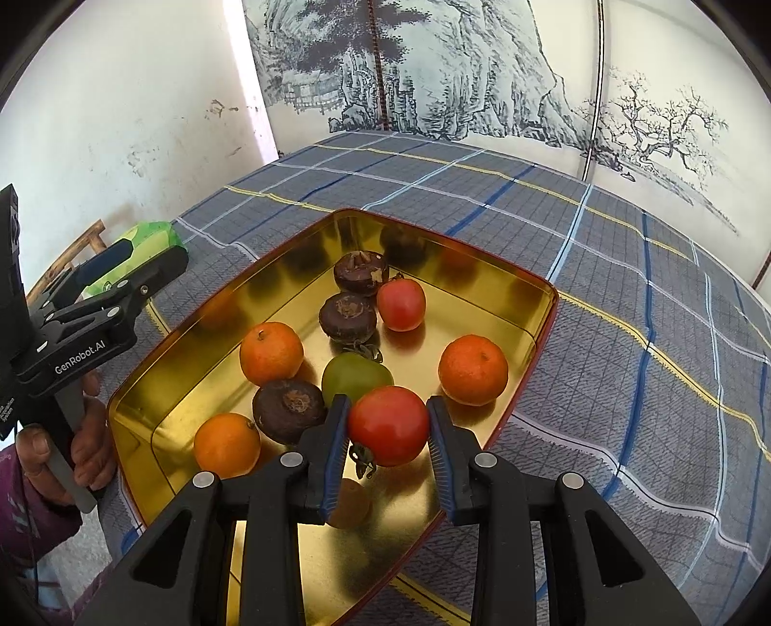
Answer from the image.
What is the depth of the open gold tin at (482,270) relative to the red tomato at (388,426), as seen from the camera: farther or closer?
Farther
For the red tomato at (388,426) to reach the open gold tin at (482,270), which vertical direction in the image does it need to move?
Up
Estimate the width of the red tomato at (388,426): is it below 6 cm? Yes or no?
Yes
